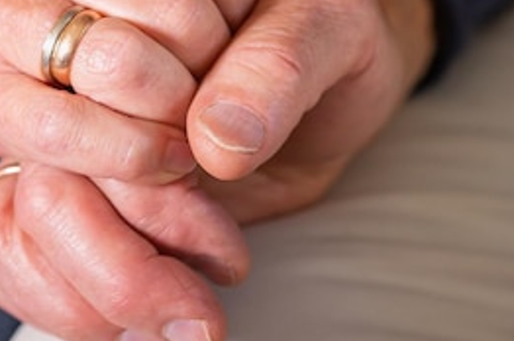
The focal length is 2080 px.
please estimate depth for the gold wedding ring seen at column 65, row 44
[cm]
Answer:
about 50.3 cm
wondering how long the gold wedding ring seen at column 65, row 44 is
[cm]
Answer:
about 2.0 cm
